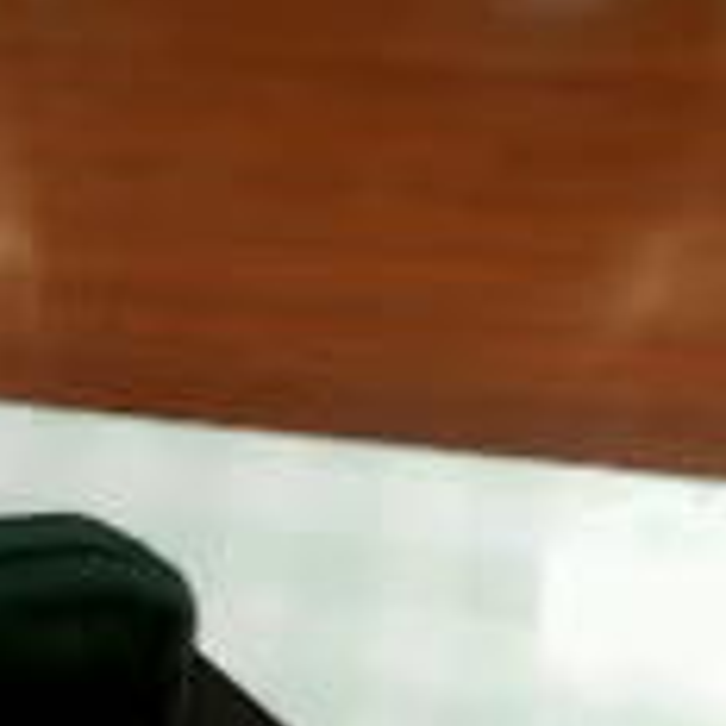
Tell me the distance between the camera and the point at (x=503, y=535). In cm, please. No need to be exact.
~70 cm
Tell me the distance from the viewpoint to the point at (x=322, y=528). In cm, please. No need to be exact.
~70 cm
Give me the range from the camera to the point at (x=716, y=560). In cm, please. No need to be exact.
~70 cm
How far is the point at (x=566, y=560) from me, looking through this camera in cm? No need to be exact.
~69 cm
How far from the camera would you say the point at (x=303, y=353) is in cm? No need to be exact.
~82 cm
